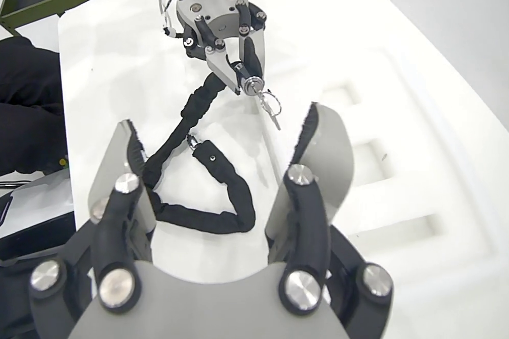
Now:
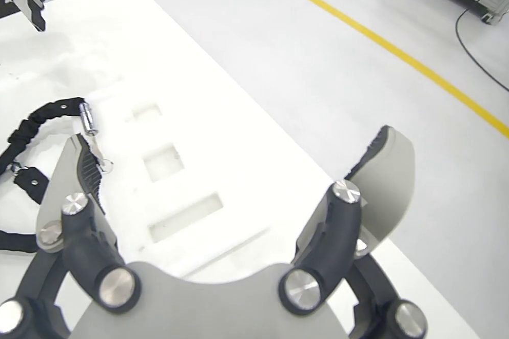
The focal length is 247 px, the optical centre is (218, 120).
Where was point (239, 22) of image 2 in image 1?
out of view
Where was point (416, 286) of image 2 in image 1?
out of view
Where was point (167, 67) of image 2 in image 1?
[352, 34]
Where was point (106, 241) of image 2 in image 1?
on the gripper
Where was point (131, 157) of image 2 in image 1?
hidden
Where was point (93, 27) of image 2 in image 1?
out of view
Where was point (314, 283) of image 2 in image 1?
on the gripper
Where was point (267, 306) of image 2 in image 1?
on the gripper
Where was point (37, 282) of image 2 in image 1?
on the gripper
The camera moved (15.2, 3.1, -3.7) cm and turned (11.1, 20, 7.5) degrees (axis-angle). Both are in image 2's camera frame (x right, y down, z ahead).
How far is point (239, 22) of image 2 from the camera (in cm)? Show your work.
Same point in image 1: out of view, so can't triangulate
Depth: about 159.7 cm
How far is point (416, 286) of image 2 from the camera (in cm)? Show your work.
Same point in image 1: out of view, so can't triangulate
Depth: about 30.3 cm
